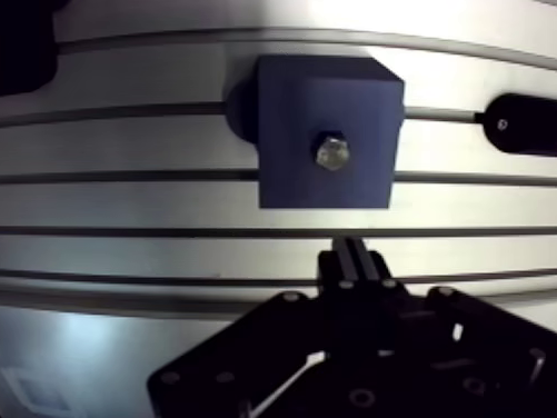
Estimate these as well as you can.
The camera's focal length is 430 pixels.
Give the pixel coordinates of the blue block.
<294, 183>

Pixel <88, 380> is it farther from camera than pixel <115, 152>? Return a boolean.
true

